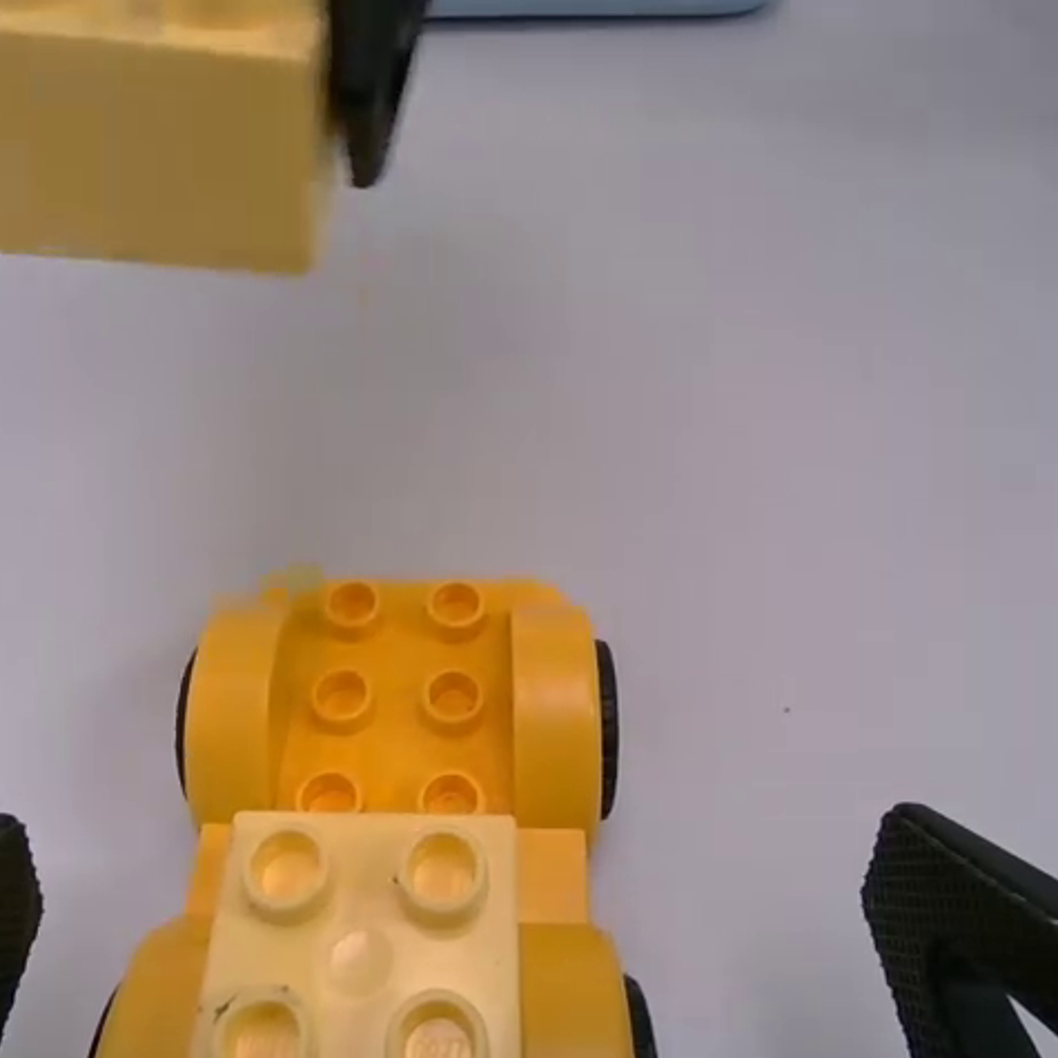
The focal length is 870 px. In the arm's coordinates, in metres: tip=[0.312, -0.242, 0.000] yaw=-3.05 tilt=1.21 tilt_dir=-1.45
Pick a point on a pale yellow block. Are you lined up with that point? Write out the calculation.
Pale yellow block: pixel (366, 947)
Going straight down, the gripper lands at: (453, 858)
Offset right in the image ≈ -0.009 m
Offset up in the image ≈ -0.010 m
Image right, in the arm's axes = (cos(yaw), sin(yaw)) = (cos(-3.05), sin(-3.05)) = (-0.996, -0.091)
Image up, in the arm's axes = (-sin(yaw), cos(yaw)) = (0.091, -0.996)
Move = offset right × image right + offset up × image up = -0.009 × (-0.996, -0.091) + (-0.010) × (0.091, -0.996) = (0.008, 0.011) m
Target = tip + move = (0.312, -0.242) + (0.008, 0.011) = (0.320, -0.231) m
Distance to move = √(0.008² + 0.011²) = 0.014 m
Lined up (within 0.02 m)? 0.014 < 0.02, so yes
